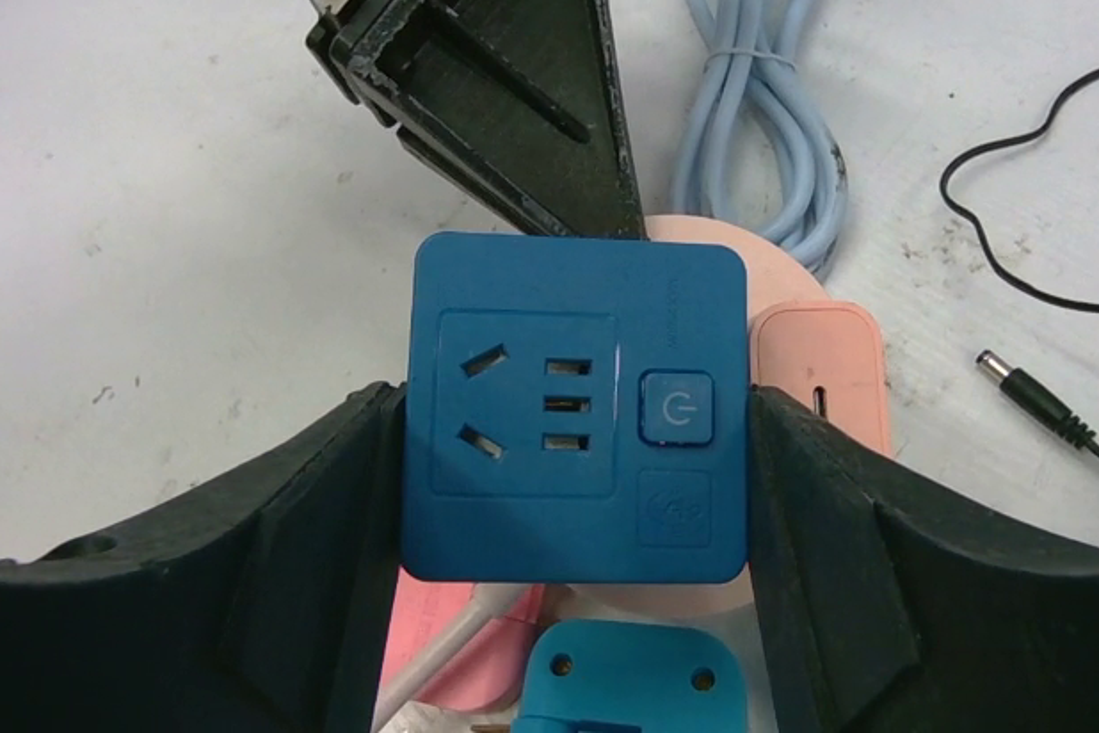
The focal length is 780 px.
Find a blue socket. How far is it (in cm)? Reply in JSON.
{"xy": [553, 324], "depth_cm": 12.9}
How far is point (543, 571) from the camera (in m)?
0.12
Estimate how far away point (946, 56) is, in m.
0.29
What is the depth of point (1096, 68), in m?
0.27
